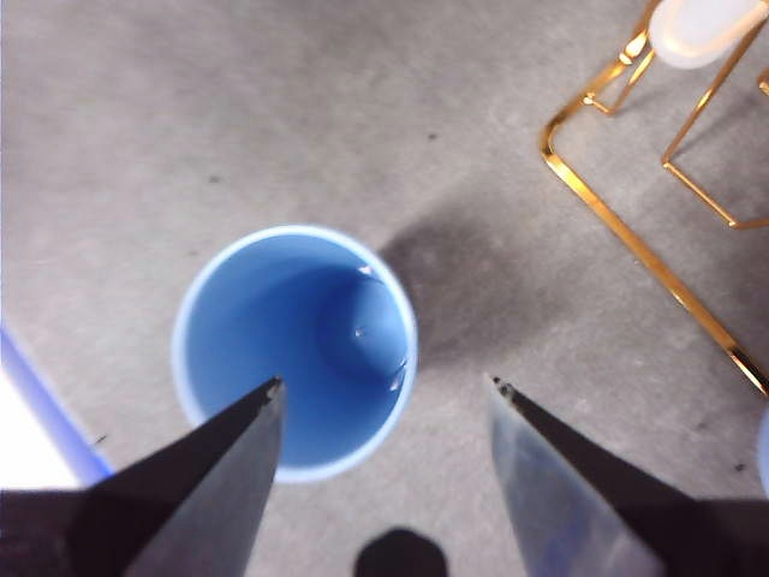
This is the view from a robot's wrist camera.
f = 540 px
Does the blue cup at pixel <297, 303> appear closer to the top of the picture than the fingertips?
Yes.
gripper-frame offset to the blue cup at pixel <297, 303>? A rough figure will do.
Move the gripper 5 centimeters left, 3 centimeters down and 12 centimeters forward.
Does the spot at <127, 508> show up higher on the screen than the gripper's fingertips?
No.
